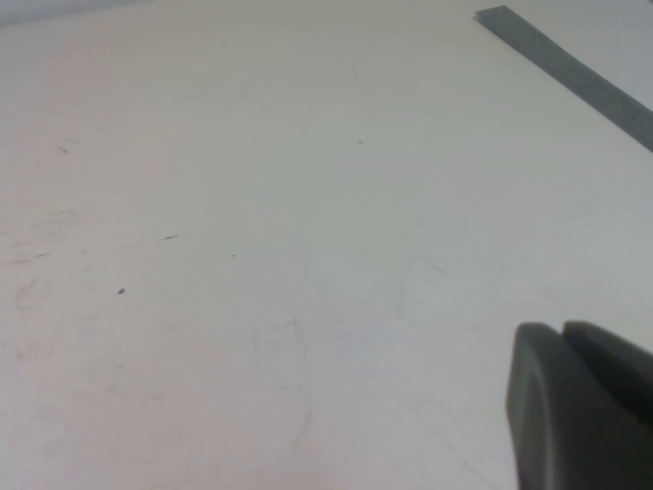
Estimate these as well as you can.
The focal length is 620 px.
camera to pixel (45, 30) distance pls About 70.3 cm
Could you check which is nearer to the camera, pixel (138, 313) or pixel (233, 185)? Pixel (138, 313)
Ranking pixel (225, 143) and pixel (122, 457) by distance from the camera, which comes out farther? Pixel (225, 143)
Work out how far pixel (573, 58) is from the camera's viewpoint. About 51.1 cm
Report the depth value at pixel (233, 273). About 36.7 cm
